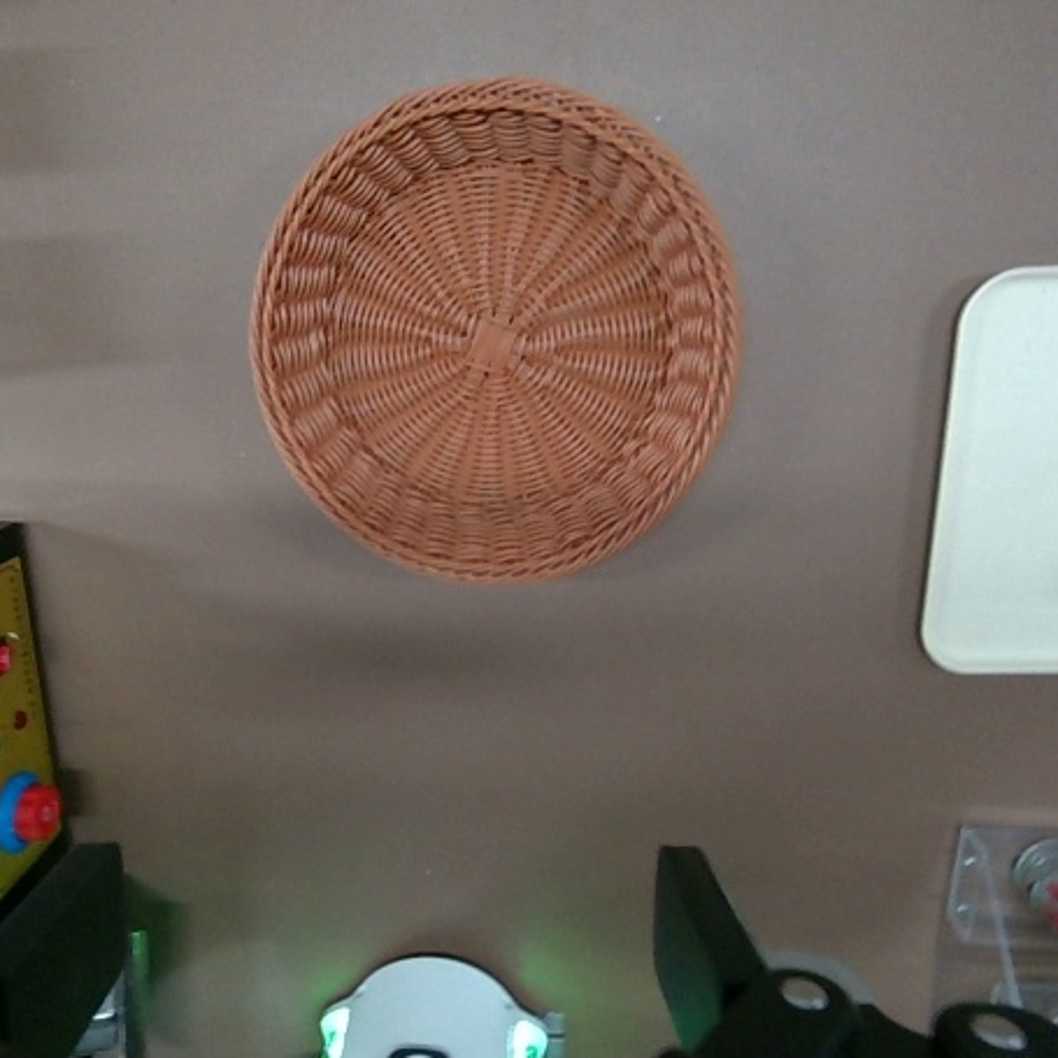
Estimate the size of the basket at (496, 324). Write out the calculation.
True span: about 28.9 cm
Edges: (496, 80), (496, 580)
Apparent span = 580 - 80 = 500 px
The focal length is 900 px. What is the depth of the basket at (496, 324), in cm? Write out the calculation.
Depth = focal length * true span / apparent span = 900 * 28.9 / 500 = 52.0 cm
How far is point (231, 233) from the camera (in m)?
0.584
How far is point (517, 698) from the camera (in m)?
0.667
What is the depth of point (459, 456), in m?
0.600
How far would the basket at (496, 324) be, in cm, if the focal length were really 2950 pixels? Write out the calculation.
Depth = focal length * true span / apparent span = 2950 * 28.9 / 500 = 170.5 cm
